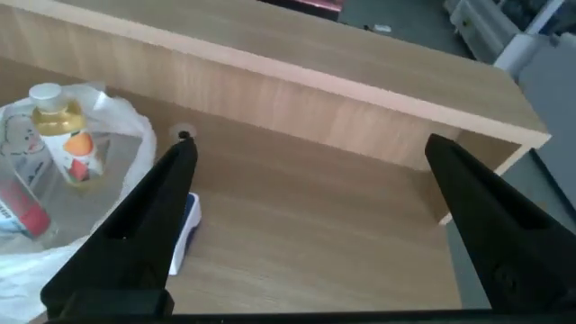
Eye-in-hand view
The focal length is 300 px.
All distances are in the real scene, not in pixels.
Query: How far from the spot at pixel column 439, row 301 is the spot at pixel column 280, row 303?
Result: 0.269 meters.
Query: The spot at pixel column 439, row 301 and the spot at pixel column 153, row 125: which is further from the camera?
Result: The spot at pixel column 153, row 125.
Query: Estimate the camera's range to the spot at pixel column 280, row 303.
Result: 0.420 meters.
